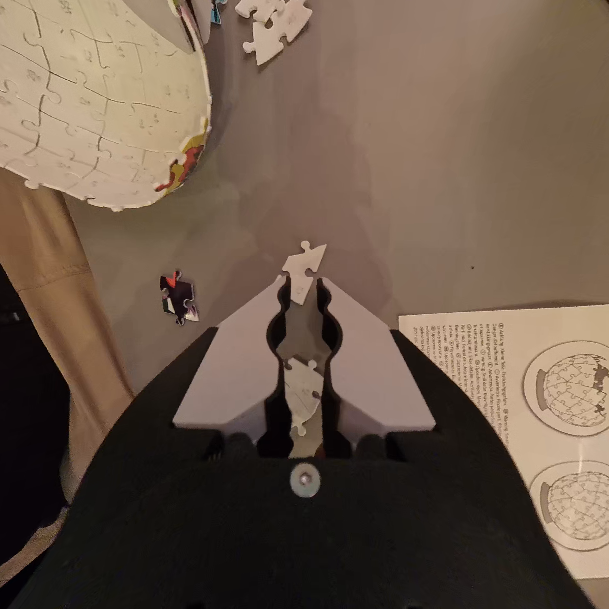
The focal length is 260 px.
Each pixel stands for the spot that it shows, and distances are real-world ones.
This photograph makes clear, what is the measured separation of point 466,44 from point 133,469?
0.229 m

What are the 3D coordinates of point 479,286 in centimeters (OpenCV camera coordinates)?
(9.9, -1.0, 14.5)

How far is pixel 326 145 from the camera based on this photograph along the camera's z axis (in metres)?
0.157

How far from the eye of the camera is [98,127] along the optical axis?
15.9cm

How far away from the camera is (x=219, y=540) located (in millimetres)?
42

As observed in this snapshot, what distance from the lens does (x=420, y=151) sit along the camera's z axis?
0.479ft

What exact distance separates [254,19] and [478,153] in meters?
0.156

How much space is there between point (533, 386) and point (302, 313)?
5.39 inches

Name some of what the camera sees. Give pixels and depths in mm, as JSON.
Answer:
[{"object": "instruction sheet", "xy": [527, 428], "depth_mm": 144}, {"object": "table", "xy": [304, 108], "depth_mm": 158}]

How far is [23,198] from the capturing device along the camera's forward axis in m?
0.224

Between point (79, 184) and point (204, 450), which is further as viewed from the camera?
point (79, 184)

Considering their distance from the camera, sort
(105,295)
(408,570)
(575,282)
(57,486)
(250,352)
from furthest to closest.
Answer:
1. (57,486)
2. (105,295)
3. (575,282)
4. (250,352)
5. (408,570)

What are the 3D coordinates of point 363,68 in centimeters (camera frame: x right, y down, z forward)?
(3.4, -13.8, 14.9)

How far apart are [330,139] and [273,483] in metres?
0.174

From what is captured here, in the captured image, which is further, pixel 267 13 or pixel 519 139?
pixel 267 13

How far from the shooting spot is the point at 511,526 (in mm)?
47

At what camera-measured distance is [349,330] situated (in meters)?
0.095

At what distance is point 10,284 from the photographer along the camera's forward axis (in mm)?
219
